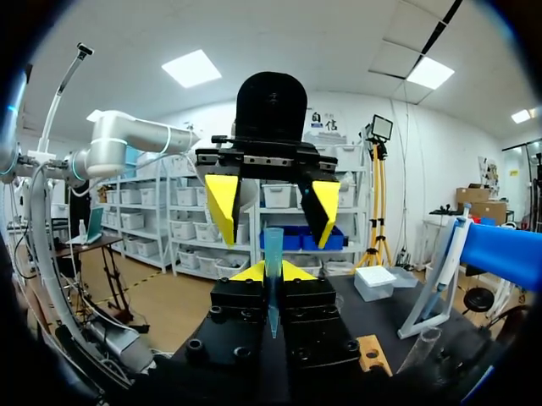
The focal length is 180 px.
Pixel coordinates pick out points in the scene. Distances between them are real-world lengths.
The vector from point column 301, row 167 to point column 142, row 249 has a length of 302cm.
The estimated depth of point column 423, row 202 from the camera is 202cm.
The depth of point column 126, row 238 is 228cm.
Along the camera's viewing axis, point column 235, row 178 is 12cm out.
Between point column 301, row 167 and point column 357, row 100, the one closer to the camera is point column 301, row 167.
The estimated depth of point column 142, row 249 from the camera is 215cm.
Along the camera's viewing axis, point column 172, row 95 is 211cm out.
